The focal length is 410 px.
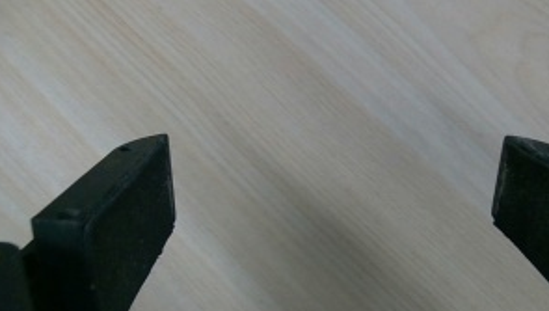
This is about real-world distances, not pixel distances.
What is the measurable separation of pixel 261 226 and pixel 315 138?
1.47 inches

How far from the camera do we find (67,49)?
15.7cm

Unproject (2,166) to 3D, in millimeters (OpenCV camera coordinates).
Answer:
(-98, 4, 151)

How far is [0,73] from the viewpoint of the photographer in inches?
6.16

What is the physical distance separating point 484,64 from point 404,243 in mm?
77

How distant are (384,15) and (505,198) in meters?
0.09

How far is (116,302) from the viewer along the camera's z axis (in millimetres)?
75

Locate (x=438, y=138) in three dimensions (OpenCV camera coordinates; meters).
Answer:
(0.062, -0.006, 0.149)

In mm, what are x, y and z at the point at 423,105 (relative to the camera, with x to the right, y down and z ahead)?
(57, -19, 151)

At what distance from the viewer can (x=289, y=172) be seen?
0.488 feet

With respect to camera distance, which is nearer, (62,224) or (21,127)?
(62,224)

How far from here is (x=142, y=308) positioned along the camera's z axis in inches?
5.63

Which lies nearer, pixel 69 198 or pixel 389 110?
pixel 69 198

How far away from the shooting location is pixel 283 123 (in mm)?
151

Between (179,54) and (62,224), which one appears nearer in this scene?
(62,224)

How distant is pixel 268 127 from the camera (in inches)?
5.95

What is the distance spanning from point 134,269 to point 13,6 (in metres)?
0.14

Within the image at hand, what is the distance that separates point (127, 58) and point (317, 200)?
0.09 meters

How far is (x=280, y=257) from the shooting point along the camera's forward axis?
144 mm

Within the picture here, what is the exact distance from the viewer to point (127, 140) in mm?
151

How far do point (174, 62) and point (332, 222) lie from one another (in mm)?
85
